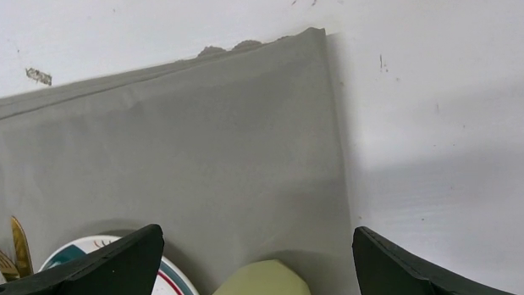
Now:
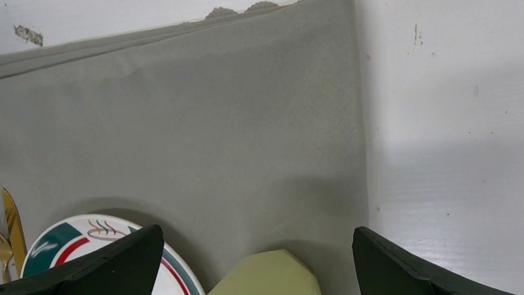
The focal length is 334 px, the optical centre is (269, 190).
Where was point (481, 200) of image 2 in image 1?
[450, 205]
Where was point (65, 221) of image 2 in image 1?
[72, 243]
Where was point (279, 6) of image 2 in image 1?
[262, 43]
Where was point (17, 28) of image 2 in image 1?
[28, 70]
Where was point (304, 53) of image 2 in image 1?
[285, 83]
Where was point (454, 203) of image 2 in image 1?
[426, 208]
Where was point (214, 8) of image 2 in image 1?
[205, 47]
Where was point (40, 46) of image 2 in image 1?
[49, 85]
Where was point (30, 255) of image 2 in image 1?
hidden
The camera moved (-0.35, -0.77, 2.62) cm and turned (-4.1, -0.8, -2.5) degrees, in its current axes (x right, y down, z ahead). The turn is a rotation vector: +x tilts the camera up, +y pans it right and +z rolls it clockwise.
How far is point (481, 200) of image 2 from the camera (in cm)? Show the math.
In image 1: (450, 205)
Lens distortion: small
With the camera's turn undone = (450, 205) rotated by (4.1, 0.8, 2.5) degrees = (455, 189)
Parallax in x = 455 - 481 = -26 px
Pixels from centre = 455 - 269 = 186 px
Depth = (focal length × move right - pixels from centre × move ahead) / parallax = (334 × (-0.35) - 186 × 2.62) / (-26) = (-116.9 - 487.32) / (-26) = -604.22 / (-26) = 23.2 cm
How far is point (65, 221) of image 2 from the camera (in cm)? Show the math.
In image 1: (72, 243)
Lens distortion: small
With the camera's turn undone = (72, 243) rotated by (4.1, 0.8, 2.5) degrees = (78, 210)
Parallax in x = 78 - 65 = 13 px
Pixels from centre = 78 - 269 = -191 px
Depth = (focal length × move right - pixels from centre × move ahead) / parallax = (334 × (-0.35) - (-191) × 2.62) / 13 = (-116.9 - (-500.42)) / 13 = 383.52 / 13 = 29.5 cm
